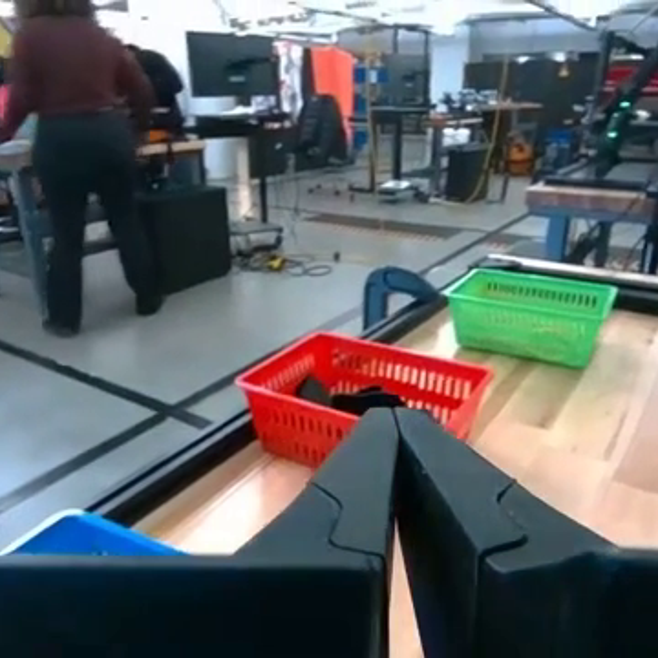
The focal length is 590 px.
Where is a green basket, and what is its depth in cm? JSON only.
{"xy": [529, 317], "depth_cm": 55.5}
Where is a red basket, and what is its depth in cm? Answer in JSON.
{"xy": [300, 428], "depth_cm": 39.2}
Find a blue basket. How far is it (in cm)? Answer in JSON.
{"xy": [74, 532], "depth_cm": 27.0}
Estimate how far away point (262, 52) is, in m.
4.516
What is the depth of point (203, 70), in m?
4.293
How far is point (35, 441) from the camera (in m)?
2.069
